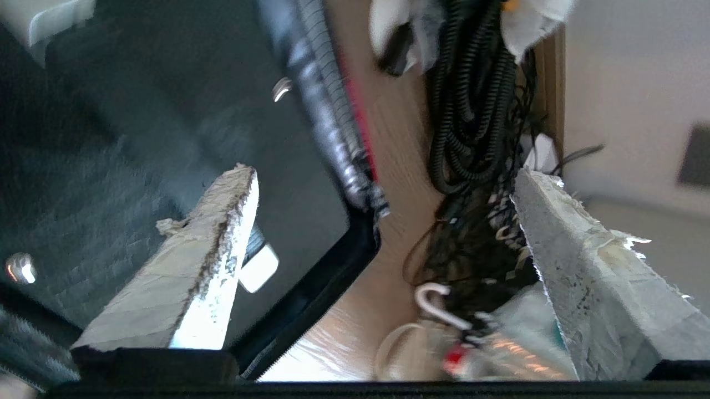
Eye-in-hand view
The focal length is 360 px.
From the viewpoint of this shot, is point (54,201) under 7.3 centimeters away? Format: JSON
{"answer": false}
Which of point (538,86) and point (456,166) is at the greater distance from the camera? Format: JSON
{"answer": "point (538,86)"}
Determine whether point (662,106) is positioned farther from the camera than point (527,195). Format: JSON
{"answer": true}
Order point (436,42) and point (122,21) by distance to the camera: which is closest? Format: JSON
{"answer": "point (122,21)"}
